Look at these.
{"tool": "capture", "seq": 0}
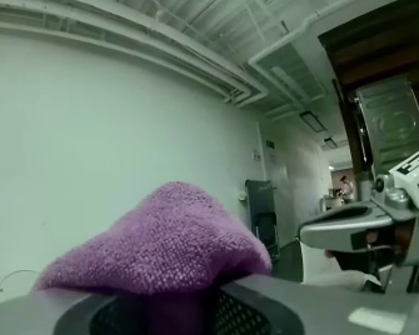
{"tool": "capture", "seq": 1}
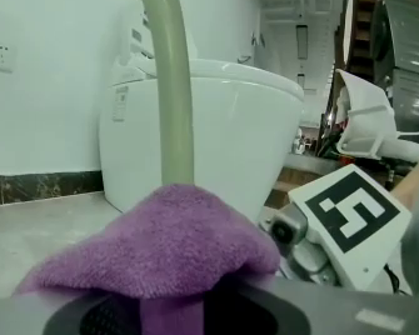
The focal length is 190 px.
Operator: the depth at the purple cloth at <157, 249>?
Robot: 6 cm, roughly.
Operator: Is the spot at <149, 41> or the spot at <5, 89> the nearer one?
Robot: The spot at <5, 89> is closer to the camera.
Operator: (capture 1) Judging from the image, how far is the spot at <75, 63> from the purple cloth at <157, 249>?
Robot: Just about 71 cm.
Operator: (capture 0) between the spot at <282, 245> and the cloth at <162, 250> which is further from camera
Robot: the spot at <282, 245>
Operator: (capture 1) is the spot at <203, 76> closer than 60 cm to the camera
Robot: yep
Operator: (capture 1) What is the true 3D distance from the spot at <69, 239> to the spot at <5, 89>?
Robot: Close to 46 cm.
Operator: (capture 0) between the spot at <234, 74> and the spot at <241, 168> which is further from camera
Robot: The spot at <241, 168>, I'd say.
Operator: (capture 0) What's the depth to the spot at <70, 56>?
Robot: The spot at <70, 56> sits about 117 cm away.
